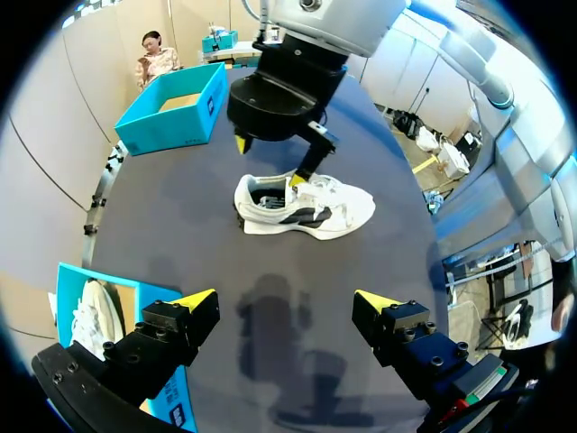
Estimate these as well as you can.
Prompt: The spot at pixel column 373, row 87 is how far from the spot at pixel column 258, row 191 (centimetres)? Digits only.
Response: 234.1

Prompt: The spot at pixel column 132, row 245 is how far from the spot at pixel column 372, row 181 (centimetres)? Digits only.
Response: 64.1

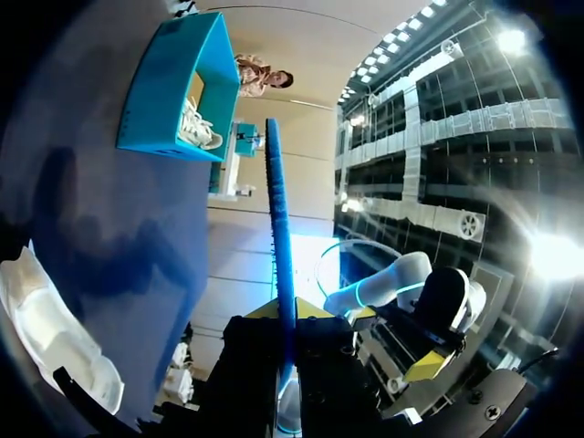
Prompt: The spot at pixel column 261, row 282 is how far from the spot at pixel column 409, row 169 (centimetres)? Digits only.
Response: 384.8

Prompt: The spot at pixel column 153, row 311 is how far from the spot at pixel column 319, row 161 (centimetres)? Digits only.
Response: 236.2

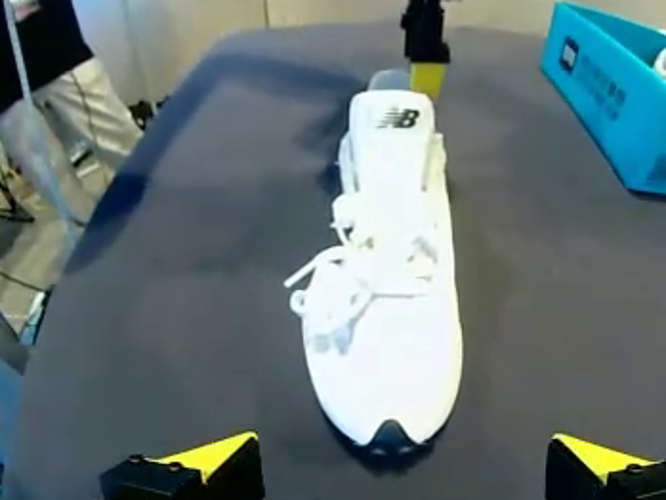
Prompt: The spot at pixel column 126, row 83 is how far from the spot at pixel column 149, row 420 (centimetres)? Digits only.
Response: 233.2

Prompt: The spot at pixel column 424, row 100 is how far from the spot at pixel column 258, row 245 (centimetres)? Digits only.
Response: 18.9

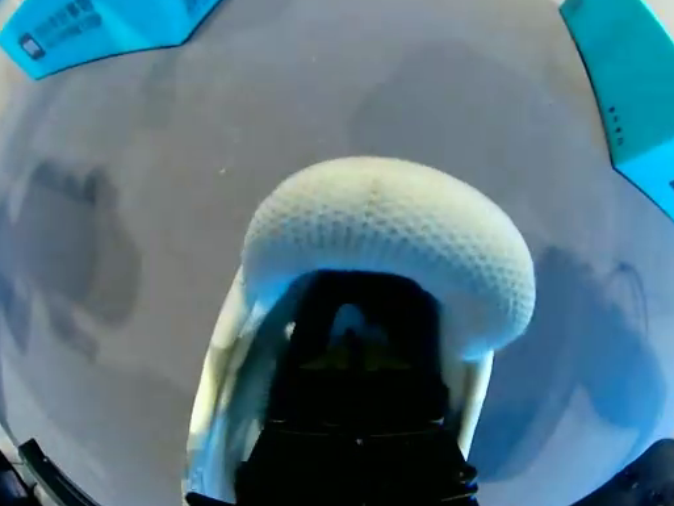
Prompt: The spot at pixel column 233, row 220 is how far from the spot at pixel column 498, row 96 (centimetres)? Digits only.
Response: 20.3

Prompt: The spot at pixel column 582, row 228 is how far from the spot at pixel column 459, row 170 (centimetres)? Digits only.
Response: 12.0

